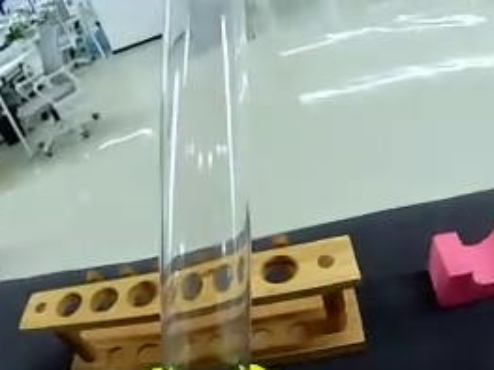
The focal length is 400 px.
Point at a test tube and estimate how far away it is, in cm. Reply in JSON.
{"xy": [207, 216], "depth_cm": 8.7}
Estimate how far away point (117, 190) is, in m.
2.15
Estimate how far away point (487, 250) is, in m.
0.26
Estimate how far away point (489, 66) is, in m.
2.04
